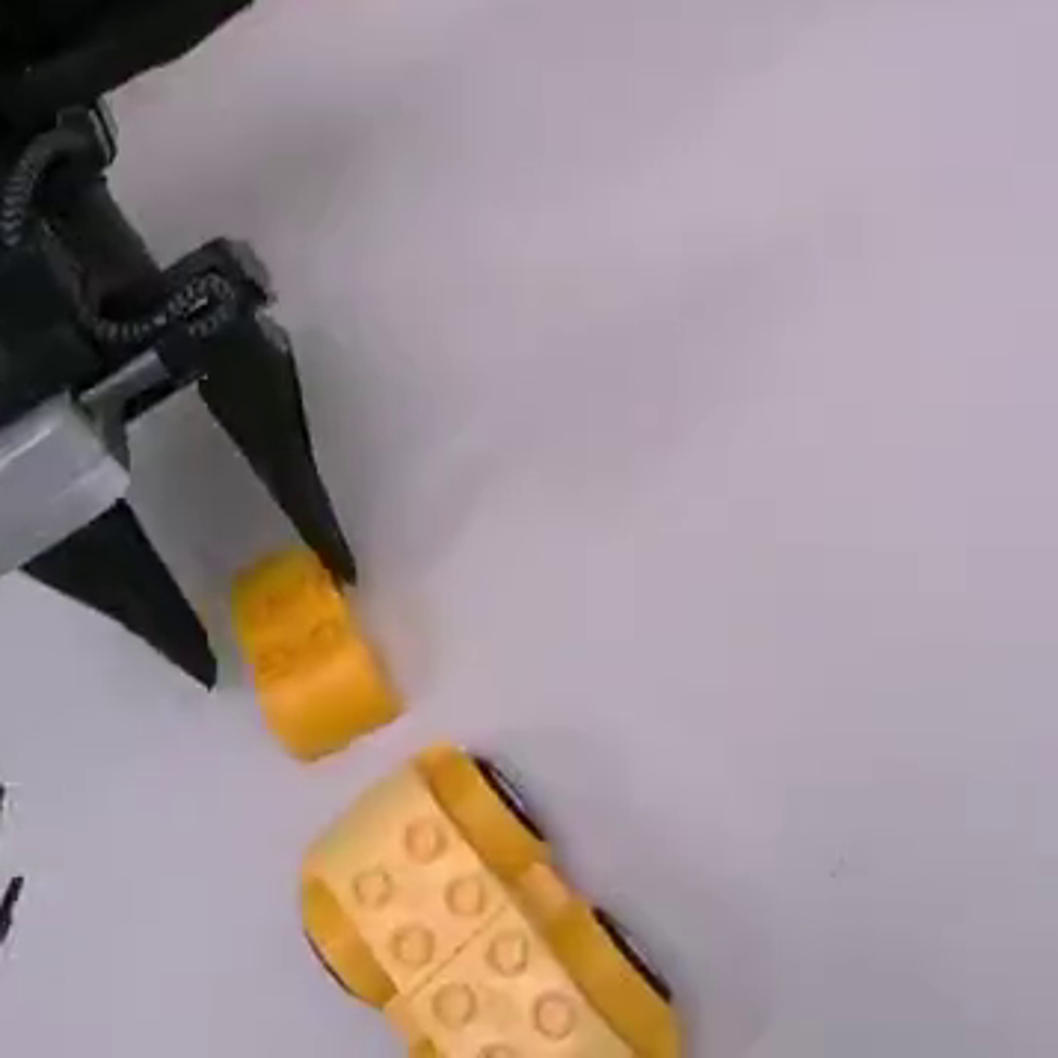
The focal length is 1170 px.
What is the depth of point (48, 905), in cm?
32.4
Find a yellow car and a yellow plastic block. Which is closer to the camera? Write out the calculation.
Yellow car: pixel (443, 917), depth ~ 26.7 cm
Yellow plastic block: pixel (318, 680), depth ~ 31.8 cm
Compare the depths: 26.7 < 31.8
Closer to the camera: yellow car
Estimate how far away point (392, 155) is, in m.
0.426
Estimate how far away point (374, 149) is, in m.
0.429
